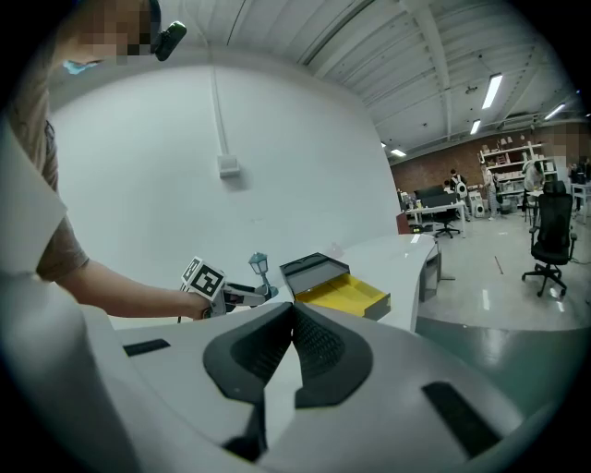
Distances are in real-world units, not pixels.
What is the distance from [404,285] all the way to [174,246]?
0.82 meters

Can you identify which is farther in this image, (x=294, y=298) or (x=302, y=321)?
(x=294, y=298)

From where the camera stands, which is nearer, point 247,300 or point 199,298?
point 199,298

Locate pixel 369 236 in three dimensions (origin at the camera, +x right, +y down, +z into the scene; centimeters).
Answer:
(63.3, 2.5, 112.5)

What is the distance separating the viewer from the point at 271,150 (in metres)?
0.69

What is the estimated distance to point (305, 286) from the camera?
421mm

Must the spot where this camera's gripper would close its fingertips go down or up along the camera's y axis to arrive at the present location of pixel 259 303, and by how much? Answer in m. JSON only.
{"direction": "down", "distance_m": 0.123}

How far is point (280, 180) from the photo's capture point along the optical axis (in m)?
0.71

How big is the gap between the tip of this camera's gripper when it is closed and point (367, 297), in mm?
351

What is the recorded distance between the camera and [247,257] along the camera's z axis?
1.962ft

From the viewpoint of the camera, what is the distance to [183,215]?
18.44 inches

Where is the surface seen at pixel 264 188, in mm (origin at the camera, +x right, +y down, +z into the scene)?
(-158, -223, 660)

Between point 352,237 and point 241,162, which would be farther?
point 352,237

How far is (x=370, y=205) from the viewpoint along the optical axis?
3.868ft

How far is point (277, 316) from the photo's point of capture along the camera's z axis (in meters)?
0.09

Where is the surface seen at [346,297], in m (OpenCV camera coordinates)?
(0.154, 0.194, 0.394)

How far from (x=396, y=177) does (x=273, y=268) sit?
5803 mm

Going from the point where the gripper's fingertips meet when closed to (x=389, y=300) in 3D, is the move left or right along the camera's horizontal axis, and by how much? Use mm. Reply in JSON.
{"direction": "right", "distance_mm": 228}

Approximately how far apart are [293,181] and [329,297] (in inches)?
23.95

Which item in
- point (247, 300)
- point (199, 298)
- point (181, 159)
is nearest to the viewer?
point (199, 298)

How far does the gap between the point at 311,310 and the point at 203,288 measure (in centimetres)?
26.3

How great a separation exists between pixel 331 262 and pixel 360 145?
1.33 m

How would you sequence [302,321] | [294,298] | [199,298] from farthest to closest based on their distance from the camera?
[294,298] > [199,298] > [302,321]

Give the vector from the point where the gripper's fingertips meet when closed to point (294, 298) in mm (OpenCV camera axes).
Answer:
(-1, 151, 308)

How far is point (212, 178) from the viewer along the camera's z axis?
21.10 inches

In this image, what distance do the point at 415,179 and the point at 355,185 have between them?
4.86m

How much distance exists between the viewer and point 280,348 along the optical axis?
0.278 ft
